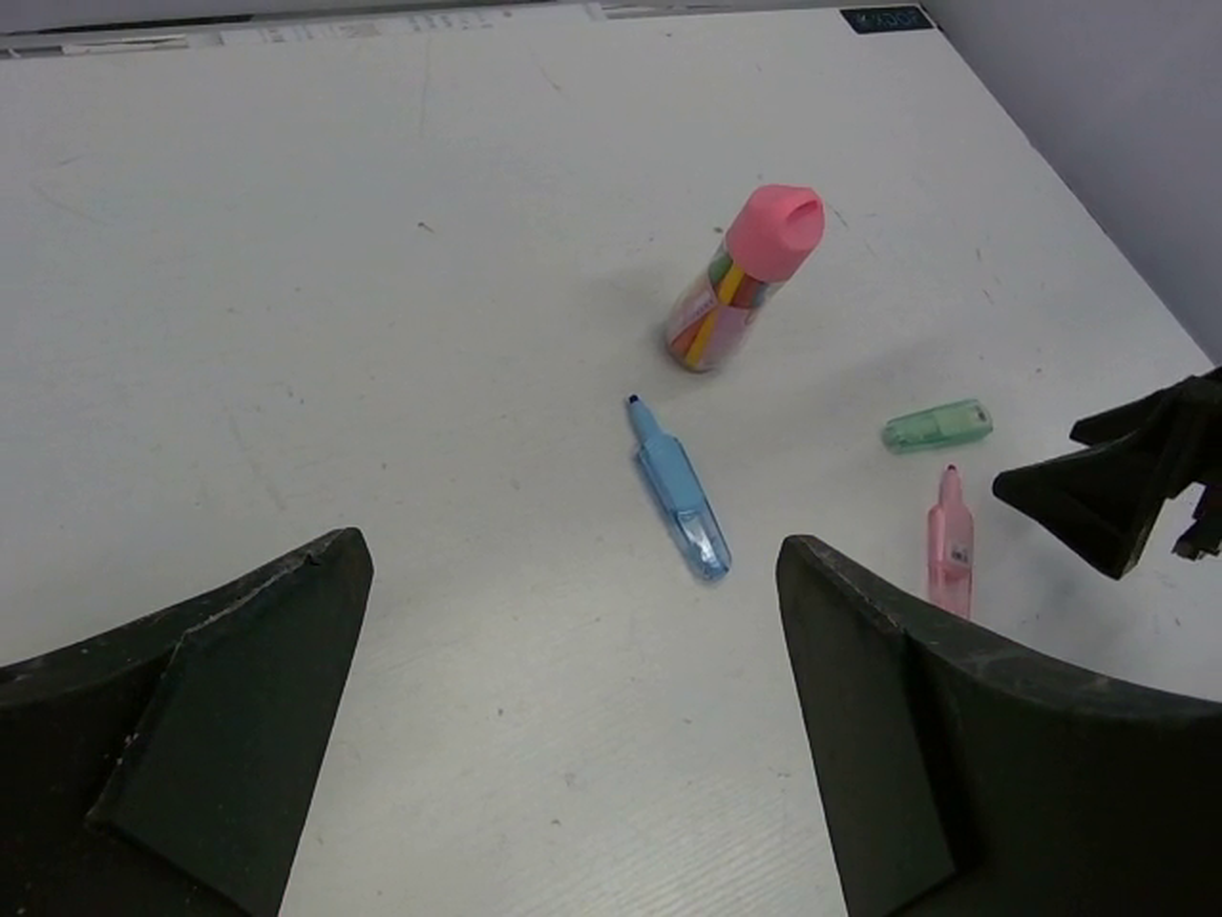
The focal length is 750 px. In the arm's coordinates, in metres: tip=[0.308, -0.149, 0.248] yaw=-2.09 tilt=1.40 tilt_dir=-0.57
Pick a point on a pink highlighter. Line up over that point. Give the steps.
Pink highlighter: pixel (951, 530)
Spot straight below the gripper: (444, 734)
Offset right in the image ≈ 0.296 m
Offset up in the image ≈ 0.133 m
Image right, in the arm's axes = (cos(yaw), sin(yaw)) = (cos(-2.09), sin(-2.09)) = (-0.496, -0.868)
Image up, in the arm's axes = (-sin(yaw), cos(yaw)) = (0.868, -0.496)
Move = offset right × image right + offset up × image up = 0.296 × (-0.496, -0.868) + 0.133 × (0.868, -0.496) = (-0.031, -0.323) m
New position = tip + move = (0.308, -0.149) + (-0.031, -0.323) = (0.277, -0.472) m
Length of the move = √((-0.031)² + (-0.323)²) = 0.324 m
Already lined up (within 0.02 m)? 0.324 ≥ 0.02, so no
